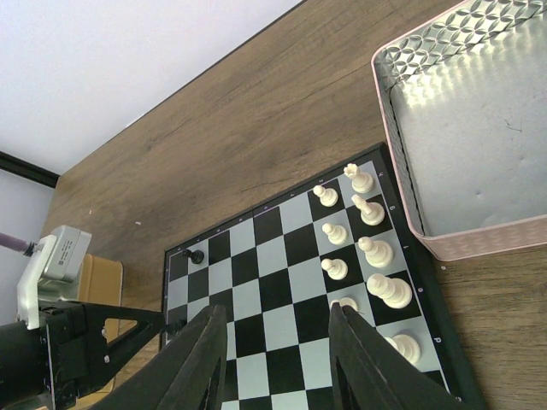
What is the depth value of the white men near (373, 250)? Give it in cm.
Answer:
Approximately 22.4 centimeters.
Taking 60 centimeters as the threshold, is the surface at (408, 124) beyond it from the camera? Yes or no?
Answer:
No.
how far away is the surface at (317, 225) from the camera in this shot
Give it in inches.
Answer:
Approximately 11.3 inches.
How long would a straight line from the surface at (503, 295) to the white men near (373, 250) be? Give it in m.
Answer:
Approximately 0.081 meters.
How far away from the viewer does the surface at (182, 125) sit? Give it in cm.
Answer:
Approximately 52.8 centimeters.
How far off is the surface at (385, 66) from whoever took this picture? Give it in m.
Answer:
Approximately 0.284 meters.
